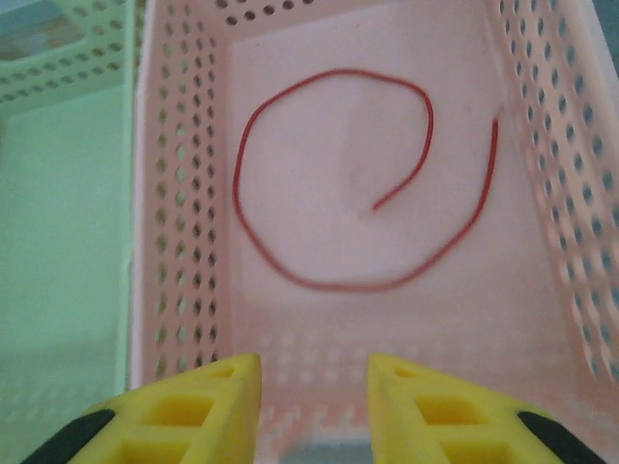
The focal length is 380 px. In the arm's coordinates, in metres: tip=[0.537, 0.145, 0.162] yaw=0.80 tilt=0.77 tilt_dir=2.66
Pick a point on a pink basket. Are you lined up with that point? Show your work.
Pink basket: pixel (174, 193)
Going straight down, the gripper lands at: (375, 352)
Offset right in the image ~ -0.099 m
Offset up in the image ~ 0.085 m
Image right, in the arm's axes = (cos(yaw), sin(yaw)) = (cos(0.80), sin(0.80)) = (0.697, 0.717)
Image up, in the arm's axes = (-sin(yaw), cos(yaw)) = (-0.717, 0.697)
Move = offset right * image right + offset up * image up = -0.099 * (0.697, 0.717) + 0.085 * (-0.717, 0.697) = (-0.130, -0.012) m
New position = tip + move = (0.537, 0.145) + (-0.130, -0.012) = (0.407, 0.133) m
Length of the move = sqrt((-0.130)**2 + (-0.012)**2) = 0.131 m
Lined up (within 0.02 m)? 0.131 >= 0.02, so no
